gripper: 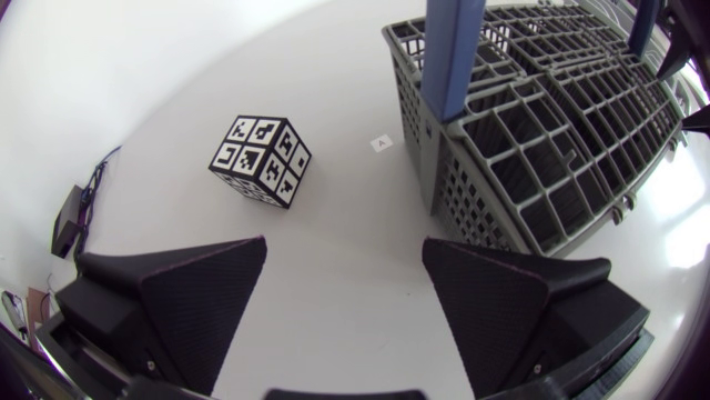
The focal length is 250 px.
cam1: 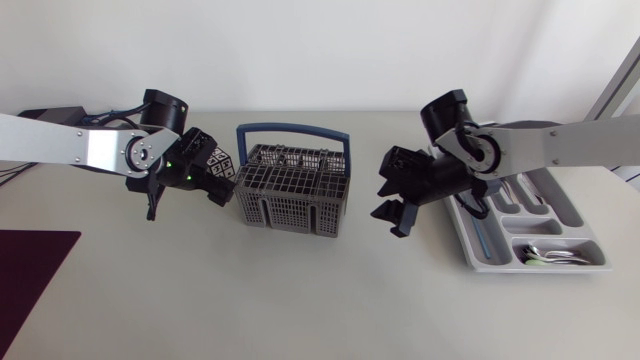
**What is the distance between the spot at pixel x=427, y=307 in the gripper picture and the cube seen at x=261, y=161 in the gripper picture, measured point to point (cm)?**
16.7 cm

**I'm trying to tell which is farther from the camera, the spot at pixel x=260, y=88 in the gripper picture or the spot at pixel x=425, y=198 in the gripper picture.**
the spot at pixel x=260, y=88 in the gripper picture

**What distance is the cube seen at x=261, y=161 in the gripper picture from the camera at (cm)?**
18.6 cm

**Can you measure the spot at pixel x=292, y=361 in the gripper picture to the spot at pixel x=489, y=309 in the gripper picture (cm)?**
17.5 cm

